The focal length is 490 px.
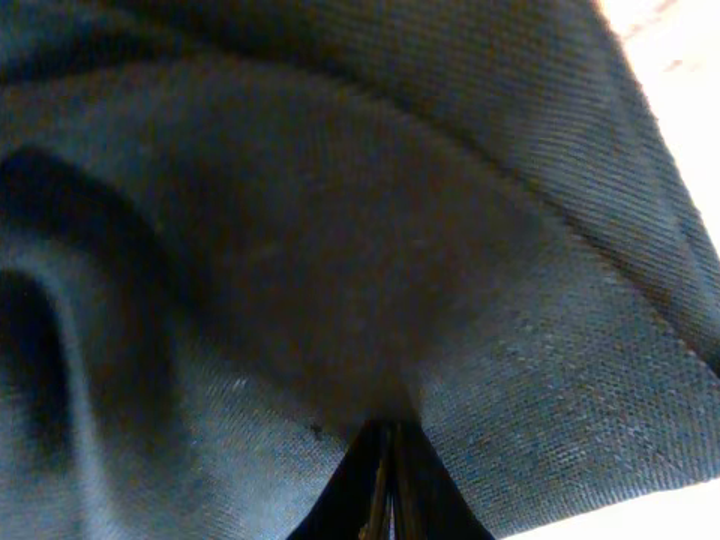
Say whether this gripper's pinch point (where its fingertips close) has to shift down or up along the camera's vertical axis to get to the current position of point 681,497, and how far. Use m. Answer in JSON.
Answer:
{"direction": "down", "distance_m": 0.018}

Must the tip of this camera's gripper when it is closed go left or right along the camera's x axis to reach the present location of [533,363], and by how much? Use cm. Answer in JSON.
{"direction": "right", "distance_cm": 2.4}

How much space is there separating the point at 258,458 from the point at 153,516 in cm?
2.9

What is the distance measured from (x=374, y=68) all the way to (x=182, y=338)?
2.16 inches

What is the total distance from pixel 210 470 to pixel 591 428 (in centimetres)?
7.3

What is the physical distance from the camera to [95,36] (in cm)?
6.3

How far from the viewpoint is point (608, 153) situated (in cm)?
6.3

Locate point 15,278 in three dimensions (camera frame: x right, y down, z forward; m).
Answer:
(-0.054, 0.001, 0.079)

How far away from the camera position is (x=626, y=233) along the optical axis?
68mm

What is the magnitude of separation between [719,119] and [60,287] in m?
0.098

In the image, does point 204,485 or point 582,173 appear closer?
point 582,173

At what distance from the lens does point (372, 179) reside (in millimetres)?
69

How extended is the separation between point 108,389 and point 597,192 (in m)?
0.088

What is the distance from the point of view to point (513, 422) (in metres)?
0.087

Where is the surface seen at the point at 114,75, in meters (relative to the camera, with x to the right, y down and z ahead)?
(-0.031, -0.024, 0.062)

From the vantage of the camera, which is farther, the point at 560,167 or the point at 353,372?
the point at 353,372

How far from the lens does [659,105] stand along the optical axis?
0.194 ft

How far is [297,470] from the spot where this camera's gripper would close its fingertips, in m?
0.019

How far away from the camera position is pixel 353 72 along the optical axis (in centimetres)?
6.2

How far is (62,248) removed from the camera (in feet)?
0.251

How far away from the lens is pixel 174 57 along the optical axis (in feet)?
0.202

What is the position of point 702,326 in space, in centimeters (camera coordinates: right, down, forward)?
(5.5, 0.9, 7.4)

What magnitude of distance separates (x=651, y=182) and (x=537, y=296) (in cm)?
2.3

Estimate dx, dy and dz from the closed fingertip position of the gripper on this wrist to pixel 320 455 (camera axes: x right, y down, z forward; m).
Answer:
(-0.013, 0.001, 0.000)
